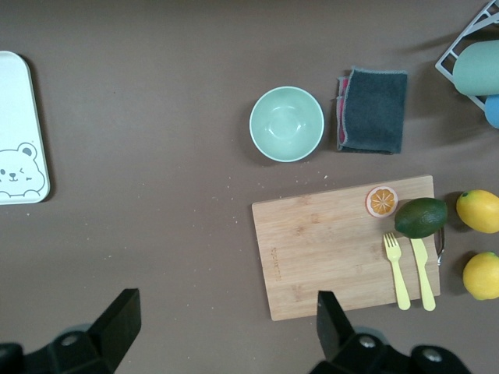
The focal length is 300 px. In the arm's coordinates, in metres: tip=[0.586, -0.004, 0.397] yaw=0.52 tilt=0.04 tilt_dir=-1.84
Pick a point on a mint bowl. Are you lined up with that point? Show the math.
Mint bowl: pixel (286, 118)
Spot straight below the gripper: (249, 190)
Offset right in the picture: about 0.065 m
Offset up in the picture: about 0.126 m
Picture right, in the arm's axes = (cos(yaw), sin(yaw)) = (cos(0.52), sin(0.52)) = (0.868, 0.497)
Picture up, in the arm's axes = (-sin(yaw), cos(yaw)) = (-0.497, 0.868)
Move = offset right * picture right + offset up * picture up = 0.065 * (0.868, 0.497) + 0.126 * (-0.497, 0.868) = (-0.006, 0.142) m
Goal = tip + move = (0.586, -0.004) + (-0.006, 0.142) = (0.580, 0.138) m
Length of the move = sqrt((-0.006)^2 + 0.142^2) = 0.142 m
Lined up (within 0.02 m)? 0.142 >= 0.02, so no
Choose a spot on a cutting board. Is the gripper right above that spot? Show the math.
Cutting board: pixel (321, 239)
Spot straight below the gripper: (249, 190)
Offset right in the picture: about 0.132 m
Offset up in the picture: about -0.092 m
Picture right, in the arm's axes = (cos(yaw), sin(yaw)) = (cos(0.52), sin(0.52)) = (0.868, 0.497)
Picture up, in the arm's axes = (-sin(yaw), cos(yaw)) = (-0.497, 0.868)
Move = offset right * picture right + offset up * picture up = 0.132 * (0.868, 0.497) + (-0.092) * (-0.497, 0.868) = (0.160, -0.014) m
Goal = tip + move = (0.586, -0.004) + (0.160, -0.014) = (0.746, -0.018) m
Length of the move = sqrt(0.160^2 + (-0.014)^2) = 0.161 m
Lined up (within 0.02 m)? 0.161 >= 0.02, so no
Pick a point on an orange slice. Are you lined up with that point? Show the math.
Orange slice: pixel (382, 200)
Spot straight below the gripper: (249, 190)
Offset right in the picture: about 0.238 m
Offset up in the picture: about -0.019 m
Picture right, in the arm's axes = (cos(yaw), sin(yaw)) = (cos(0.52), sin(0.52)) = (0.868, 0.497)
Picture up, in the arm's axes = (-sin(yaw), cos(yaw)) = (-0.497, 0.868)
Move = offset right * picture right + offset up * picture up = 0.238 * (0.868, 0.497) + (-0.019) * (-0.497, 0.868) = (0.216, 0.102) m
Goal = tip + move = (0.586, -0.004) + (0.216, 0.102) = (0.802, 0.098) m
Length of the move = sqrt(0.216^2 + 0.102^2) = 0.239 m
Lined up (within 0.02 m)? 0.239 >= 0.02, so no
